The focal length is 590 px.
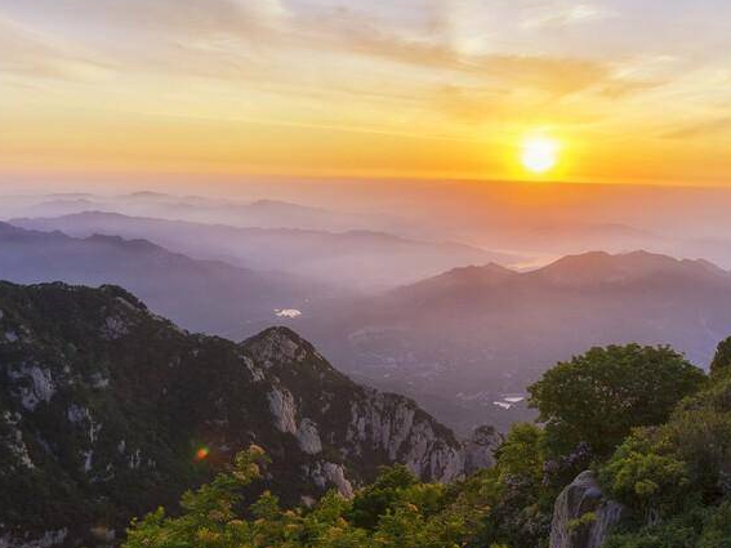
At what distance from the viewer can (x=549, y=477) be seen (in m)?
30.0

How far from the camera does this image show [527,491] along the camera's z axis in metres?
30.8

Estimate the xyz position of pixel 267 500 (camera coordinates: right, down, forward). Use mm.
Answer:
(-2401, 5677, 15160)

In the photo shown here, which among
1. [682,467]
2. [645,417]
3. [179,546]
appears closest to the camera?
[179,546]

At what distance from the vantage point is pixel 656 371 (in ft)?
102

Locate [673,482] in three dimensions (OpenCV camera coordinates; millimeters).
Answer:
(9820, 6606, 18671)

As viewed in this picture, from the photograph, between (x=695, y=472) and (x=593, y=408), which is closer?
(x=695, y=472)

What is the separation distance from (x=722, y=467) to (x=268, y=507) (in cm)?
1405

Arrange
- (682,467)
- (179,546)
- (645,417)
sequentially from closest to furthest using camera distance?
(179,546), (682,467), (645,417)

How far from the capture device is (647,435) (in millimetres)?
22808

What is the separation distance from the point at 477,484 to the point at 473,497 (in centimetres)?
495

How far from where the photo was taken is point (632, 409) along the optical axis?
3017 cm

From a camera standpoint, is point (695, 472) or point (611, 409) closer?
point (695, 472)

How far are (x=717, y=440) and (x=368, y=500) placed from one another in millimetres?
13635

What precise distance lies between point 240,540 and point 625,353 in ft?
85.1

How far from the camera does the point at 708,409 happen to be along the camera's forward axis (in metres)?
21.0

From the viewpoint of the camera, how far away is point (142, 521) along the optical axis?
1433cm

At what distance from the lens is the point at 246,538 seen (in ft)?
44.0

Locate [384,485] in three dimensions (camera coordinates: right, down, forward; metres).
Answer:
(0.92, 9.08, 25.81)

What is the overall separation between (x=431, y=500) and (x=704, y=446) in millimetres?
9271

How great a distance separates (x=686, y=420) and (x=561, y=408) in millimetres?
10754

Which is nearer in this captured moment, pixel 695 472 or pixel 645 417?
pixel 695 472

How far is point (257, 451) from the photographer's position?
1507 centimetres
